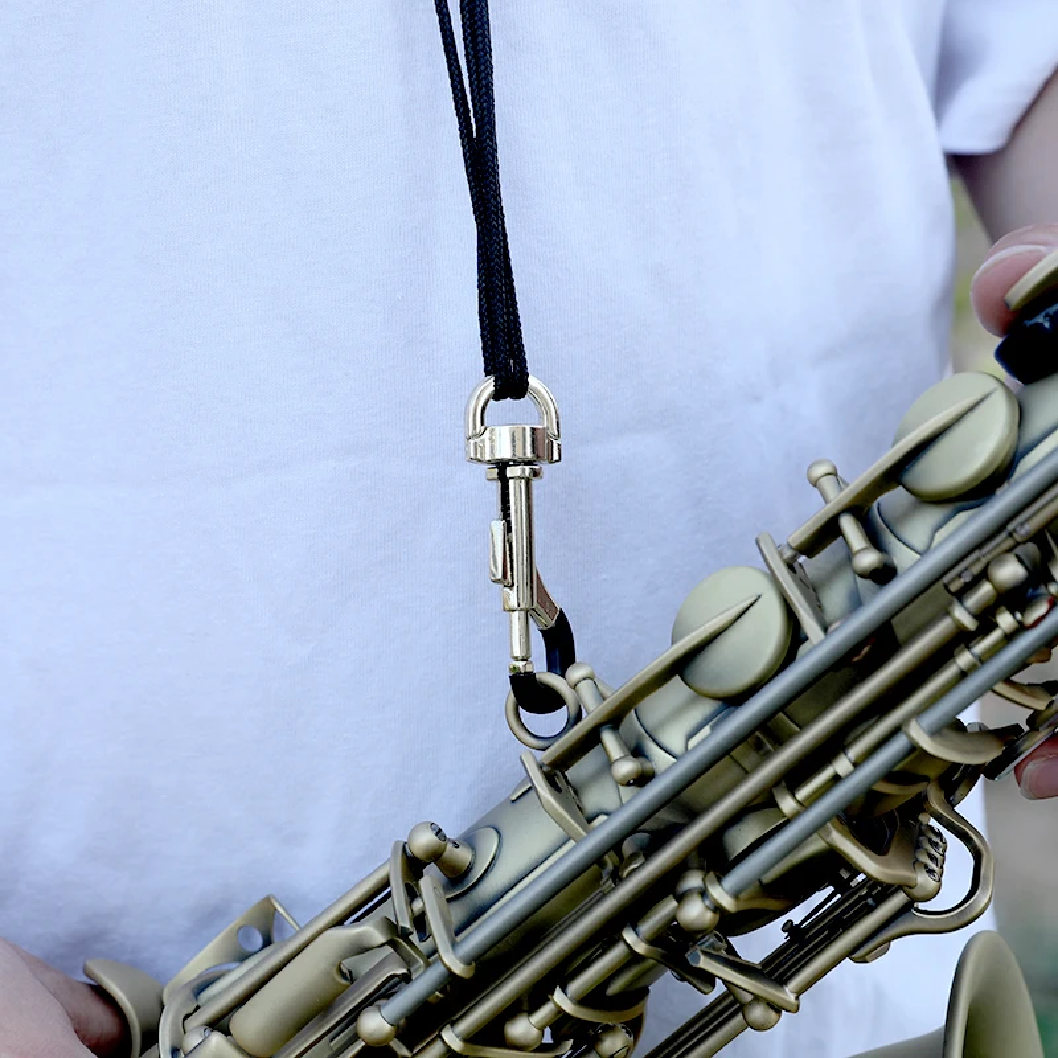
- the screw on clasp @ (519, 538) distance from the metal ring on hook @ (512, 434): 22 mm
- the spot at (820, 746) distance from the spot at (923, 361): 136 mm
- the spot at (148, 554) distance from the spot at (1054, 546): 194 mm
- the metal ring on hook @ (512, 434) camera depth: 363 mm
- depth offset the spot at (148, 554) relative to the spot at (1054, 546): 64 mm
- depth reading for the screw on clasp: 369 mm
